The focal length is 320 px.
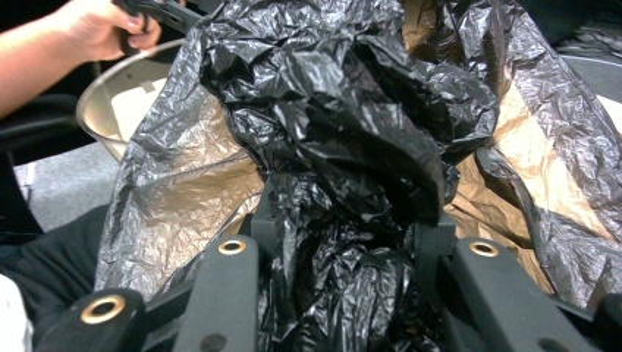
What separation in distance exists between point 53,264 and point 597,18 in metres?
2.662

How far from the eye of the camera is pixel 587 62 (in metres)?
1.676

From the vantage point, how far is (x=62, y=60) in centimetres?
39.0

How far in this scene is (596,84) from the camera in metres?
1.539

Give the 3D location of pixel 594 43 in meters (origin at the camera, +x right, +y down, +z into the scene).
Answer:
(1.606, -0.748, 1.792)

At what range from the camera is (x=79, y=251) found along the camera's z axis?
0.418 m

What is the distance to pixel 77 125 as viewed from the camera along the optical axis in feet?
1.470

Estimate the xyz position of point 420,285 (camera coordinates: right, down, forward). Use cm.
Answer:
(2.3, 2.3, 6.6)

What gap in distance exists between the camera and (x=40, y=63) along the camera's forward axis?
383 mm

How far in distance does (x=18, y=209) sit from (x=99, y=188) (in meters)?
0.937

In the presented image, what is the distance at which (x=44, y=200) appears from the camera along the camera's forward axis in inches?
50.22

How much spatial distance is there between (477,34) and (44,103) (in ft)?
1.815

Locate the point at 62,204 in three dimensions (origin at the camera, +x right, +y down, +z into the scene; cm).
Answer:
(-98.2, 11.5, 125.3)

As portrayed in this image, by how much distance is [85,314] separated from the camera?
0.196 feet

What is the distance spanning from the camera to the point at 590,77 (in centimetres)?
158.6

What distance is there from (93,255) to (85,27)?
0.926 ft

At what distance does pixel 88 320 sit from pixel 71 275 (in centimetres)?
44.2
